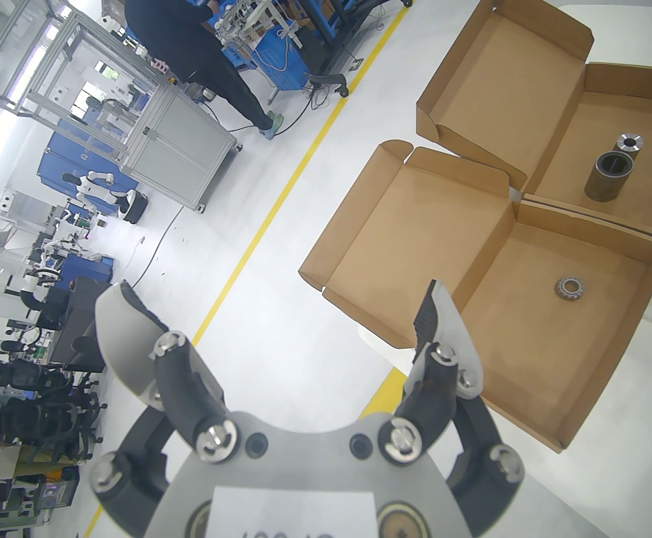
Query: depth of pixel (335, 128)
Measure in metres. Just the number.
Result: 1.819
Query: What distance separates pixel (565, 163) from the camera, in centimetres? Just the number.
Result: 41.3
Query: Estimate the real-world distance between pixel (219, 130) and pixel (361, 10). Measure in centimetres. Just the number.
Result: 163.0
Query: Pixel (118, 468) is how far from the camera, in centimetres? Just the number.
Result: 6.4
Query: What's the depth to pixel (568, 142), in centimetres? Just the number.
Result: 41.7
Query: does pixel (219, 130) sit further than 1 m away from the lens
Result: yes
